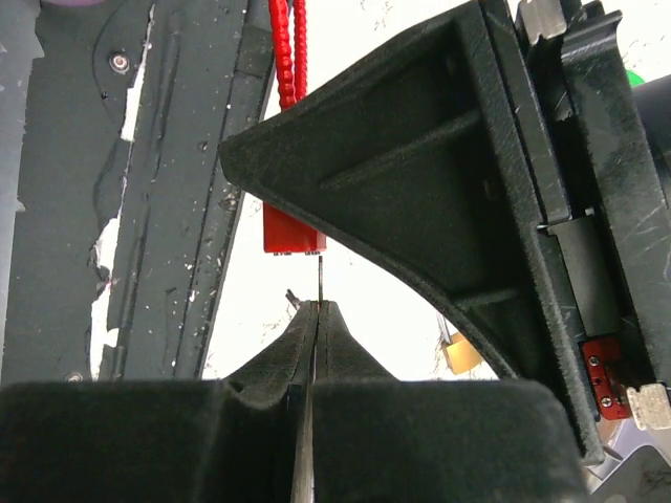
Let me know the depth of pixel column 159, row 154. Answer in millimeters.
303 millimeters
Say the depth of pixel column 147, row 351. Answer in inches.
13.5 inches
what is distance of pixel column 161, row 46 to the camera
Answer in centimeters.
28.2 centimeters
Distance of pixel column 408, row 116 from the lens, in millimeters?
103 millimeters
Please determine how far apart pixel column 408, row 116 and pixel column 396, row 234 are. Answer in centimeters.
3.0 centimeters
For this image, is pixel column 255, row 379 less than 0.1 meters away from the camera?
yes
